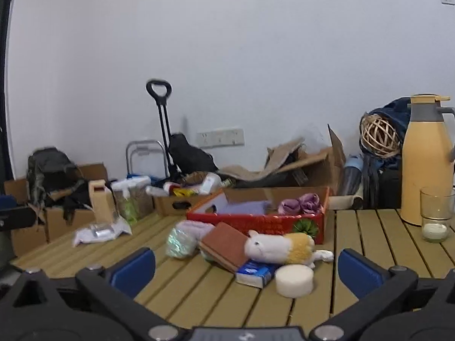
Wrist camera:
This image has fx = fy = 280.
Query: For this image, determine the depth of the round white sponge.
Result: 0.412 m
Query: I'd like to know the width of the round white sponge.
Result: 0.059 m
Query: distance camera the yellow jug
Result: 0.538 m
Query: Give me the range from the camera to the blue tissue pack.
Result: 0.457 m
